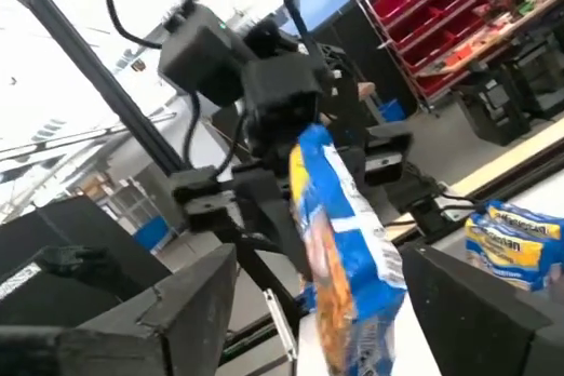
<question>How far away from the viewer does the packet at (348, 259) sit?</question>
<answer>Roughly 12.0cm.</answer>
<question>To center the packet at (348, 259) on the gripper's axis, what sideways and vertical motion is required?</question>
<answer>Shift it 1.2cm to the right and 0.7cm down.</answer>
